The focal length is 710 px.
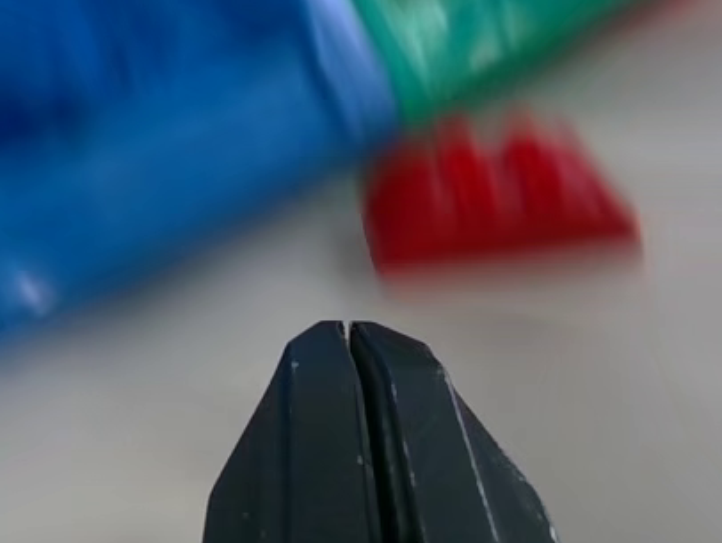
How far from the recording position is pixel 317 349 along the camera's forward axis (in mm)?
79

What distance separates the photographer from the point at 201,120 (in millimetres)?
149

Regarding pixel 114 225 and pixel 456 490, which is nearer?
pixel 456 490

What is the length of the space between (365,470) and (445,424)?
0.033 feet

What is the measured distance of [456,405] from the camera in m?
0.07

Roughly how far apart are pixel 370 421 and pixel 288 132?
9.9 centimetres

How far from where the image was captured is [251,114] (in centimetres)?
15.4

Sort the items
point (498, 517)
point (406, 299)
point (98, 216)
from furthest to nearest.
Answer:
point (406, 299) > point (98, 216) > point (498, 517)

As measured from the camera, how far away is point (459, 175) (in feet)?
0.57

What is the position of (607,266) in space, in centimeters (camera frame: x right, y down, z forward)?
(5.9, -0.1, 17.3)

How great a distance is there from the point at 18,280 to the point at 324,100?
7.9cm

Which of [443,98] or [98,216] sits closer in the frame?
[98,216]

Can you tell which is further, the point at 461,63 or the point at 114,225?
the point at 461,63

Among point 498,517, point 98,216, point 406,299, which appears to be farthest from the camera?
point 406,299

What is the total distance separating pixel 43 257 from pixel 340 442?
89 millimetres

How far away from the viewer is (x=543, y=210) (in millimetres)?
167

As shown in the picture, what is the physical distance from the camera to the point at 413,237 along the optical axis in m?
0.17

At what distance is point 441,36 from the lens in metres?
0.19

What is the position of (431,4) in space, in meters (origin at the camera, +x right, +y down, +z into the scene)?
(0.018, -0.072, 0.193)

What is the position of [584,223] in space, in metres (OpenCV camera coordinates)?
(0.052, -0.011, 0.169)

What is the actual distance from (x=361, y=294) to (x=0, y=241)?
8.2 centimetres

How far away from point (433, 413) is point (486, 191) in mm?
108

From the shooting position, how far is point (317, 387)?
2.85 inches
